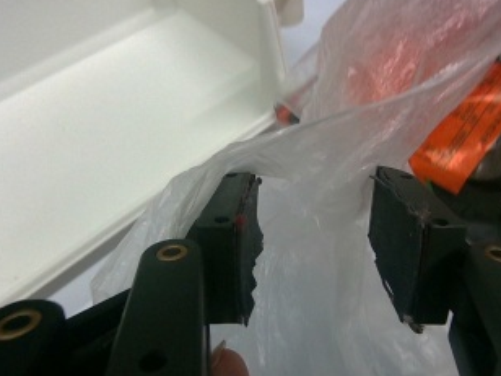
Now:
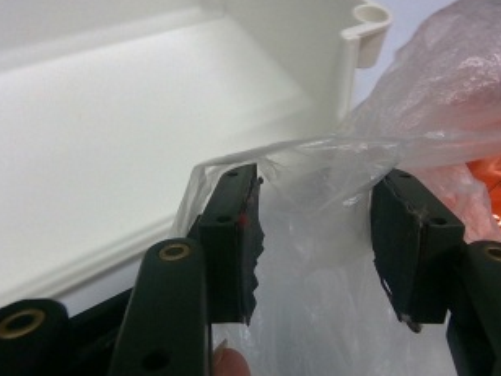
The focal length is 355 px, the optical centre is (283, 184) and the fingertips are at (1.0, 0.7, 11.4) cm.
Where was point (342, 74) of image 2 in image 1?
[269, 35]
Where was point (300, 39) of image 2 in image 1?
[239, 15]
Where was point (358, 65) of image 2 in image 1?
[282, 24]
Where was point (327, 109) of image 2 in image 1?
[268, 70]
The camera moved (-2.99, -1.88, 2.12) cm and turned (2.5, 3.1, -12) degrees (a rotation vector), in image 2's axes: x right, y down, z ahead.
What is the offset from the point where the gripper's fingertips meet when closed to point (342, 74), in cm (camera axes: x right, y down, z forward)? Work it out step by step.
Match in image 1: (269, 35)
Lens distortion: small
With the camera's turn undone = (269, 35) rotated by (-2.5, -3.1, 12) degrees = (279, 51)
Disparity in x = 279 - 342 = -63 px
Pixels from centre = 279 - 283 = -4 px
Depth = (focal length * move right - pixels from centre * move ahead) / disparity = (355 * (-2.99) - (-4) * 2.12) / (-63) = (-1061.45 - (-8.48)) / (-63) = -1052.97 / (-63) = 16.7 cm
Right of the camera = (x - centre x) * depth / focal length = (342 - 283) * 16.7 / 355 = 2.8 cm
Down from the camera = (y - centre y) * depth / focal length = (74 - 184) * 16.7 / 355 = -5.2 cm
From the fingertips = (right, down, depth) - fingertips = (2.8, -5.2, 16.7) - (1.0, 0.7, 11.4) = (1.8, -5.9, 5.3) cm
Between the fingers? no
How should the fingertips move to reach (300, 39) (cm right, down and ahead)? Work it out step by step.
Match in image 1: (239, 15)
Lens distortion: small
With the camera's turn undone = (239, 15) rotated by (-2.5, -3.1, 12) degrees = (255, 25)
Disparity in x = 255 - 300 = -45 px
Pixels from centre = 255 - 283 = -28 px
Depth = (focal length * move right - pixels from centre * move ahead) / disparity = (355 * (-2.99) - (-28) * 2.12) / (-45) = (-1061.45 - (-59.36)) / (-45) = -1002.09 / (-45) = 22.3 cm
Right of the camera = (x - centre x) * depth / focal length = (300 - 283) * 22.3 / 355 = 1.1 cm
Down from the camera = (y - centre y) * depth / focal length = (39 - 184) * 22.3 / 355 = -9.1 cm
From the fingertips = (right, down, depth) - fingertips = (1.1, -9.1, 22.3) - (1.0, 0.7, 11.4) = (0.1, -9.8, 10.9) cm
Between the fingers? no
